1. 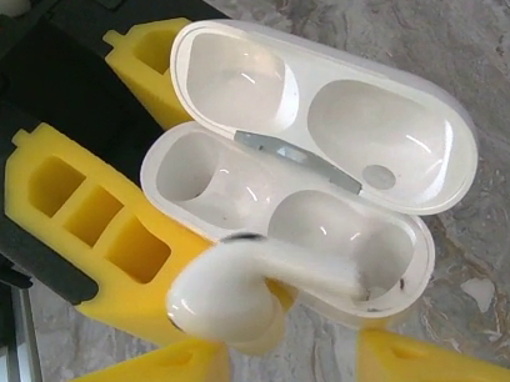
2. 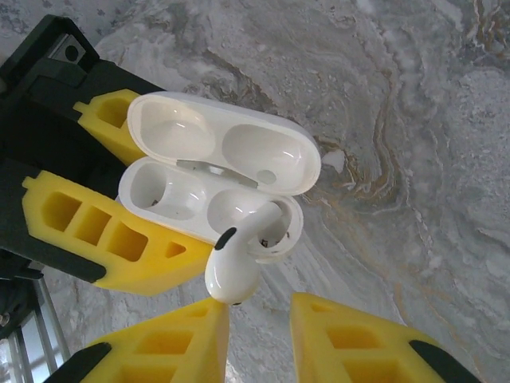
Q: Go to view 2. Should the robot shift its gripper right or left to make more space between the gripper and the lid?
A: right
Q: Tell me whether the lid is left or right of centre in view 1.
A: right
